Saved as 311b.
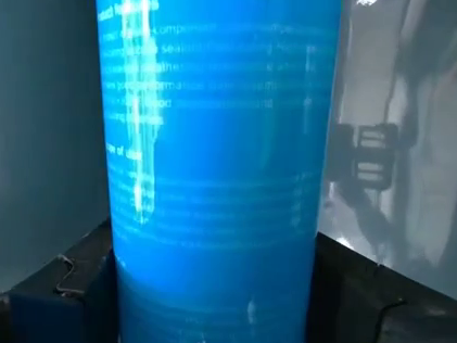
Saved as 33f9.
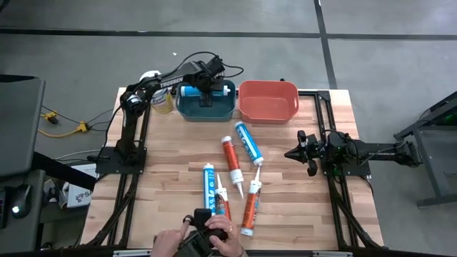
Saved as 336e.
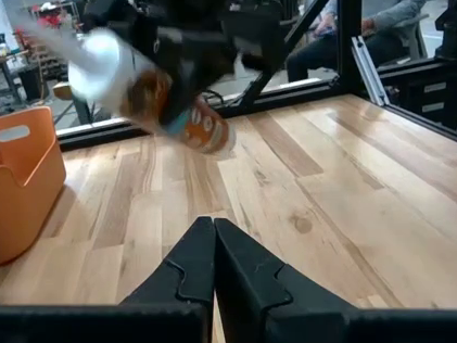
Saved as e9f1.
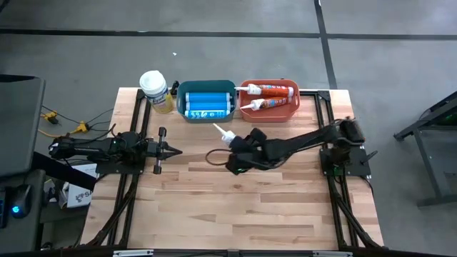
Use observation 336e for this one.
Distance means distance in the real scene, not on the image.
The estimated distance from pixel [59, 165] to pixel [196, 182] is 22.1 centimetres.
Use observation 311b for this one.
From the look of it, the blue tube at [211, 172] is 6.0 centimetres from the camera.
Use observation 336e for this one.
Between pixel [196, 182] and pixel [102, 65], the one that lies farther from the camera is pixel [196, 182].
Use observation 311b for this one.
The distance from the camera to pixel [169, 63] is 5.6 centimetres.
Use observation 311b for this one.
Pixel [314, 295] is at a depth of 8.2 centimetres.
